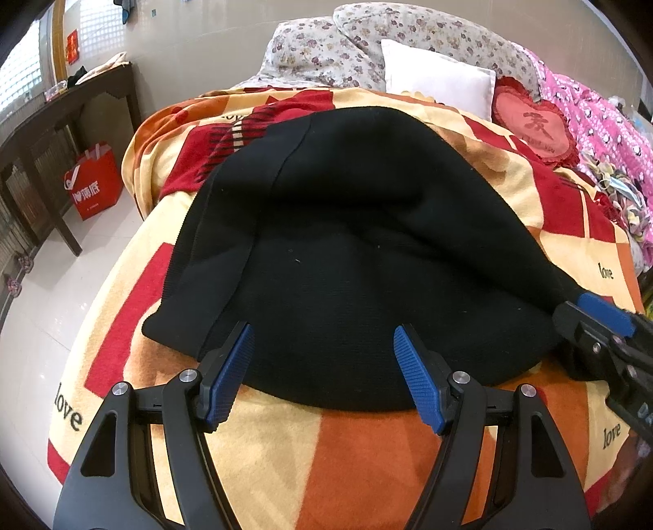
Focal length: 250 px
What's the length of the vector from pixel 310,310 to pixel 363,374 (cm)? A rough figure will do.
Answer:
5
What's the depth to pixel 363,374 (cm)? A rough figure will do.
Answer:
13
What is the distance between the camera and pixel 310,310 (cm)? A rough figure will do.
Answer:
16
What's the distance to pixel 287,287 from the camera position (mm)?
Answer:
169
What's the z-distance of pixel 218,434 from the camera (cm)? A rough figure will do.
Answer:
11
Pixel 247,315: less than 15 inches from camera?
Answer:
yes
